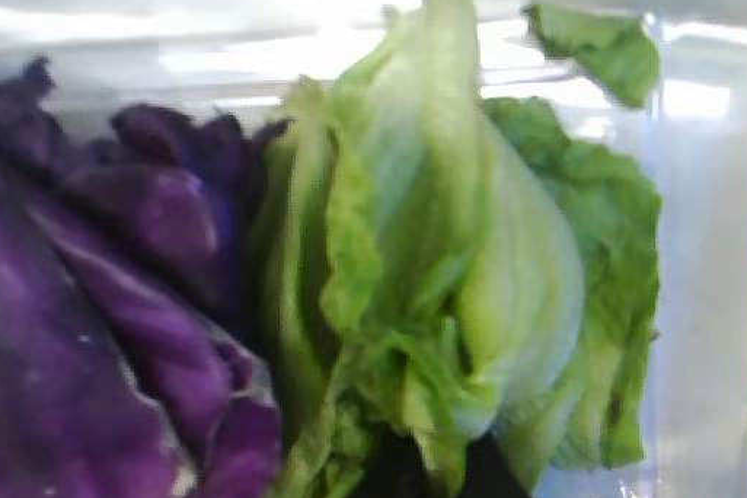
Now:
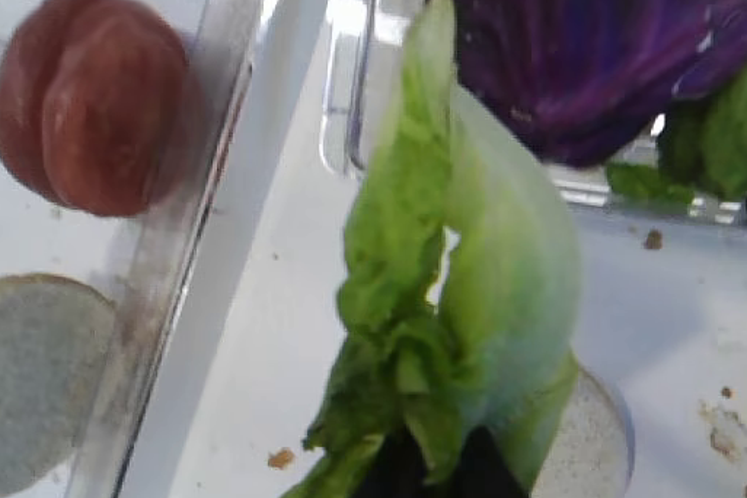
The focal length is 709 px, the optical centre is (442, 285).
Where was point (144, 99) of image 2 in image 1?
out of view
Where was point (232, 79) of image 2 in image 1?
out of view
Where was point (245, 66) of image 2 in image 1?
out of view
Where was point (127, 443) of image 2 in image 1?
out of view
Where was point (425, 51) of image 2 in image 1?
moved
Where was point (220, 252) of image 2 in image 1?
out of view
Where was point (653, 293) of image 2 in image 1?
out of view
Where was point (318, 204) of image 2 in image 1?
out of view
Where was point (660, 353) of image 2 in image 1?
out of view
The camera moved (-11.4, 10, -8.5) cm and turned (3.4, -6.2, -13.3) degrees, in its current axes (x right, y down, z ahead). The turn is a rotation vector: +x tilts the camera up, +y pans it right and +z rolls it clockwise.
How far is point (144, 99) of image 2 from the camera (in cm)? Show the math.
In image 1: out of view, so can't triangulate
Depth by eye ≈ 23.7 cm
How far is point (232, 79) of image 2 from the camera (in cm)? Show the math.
In image 1: out of view, so can't triangulate
Depth by eye ≈ 26.6 cm
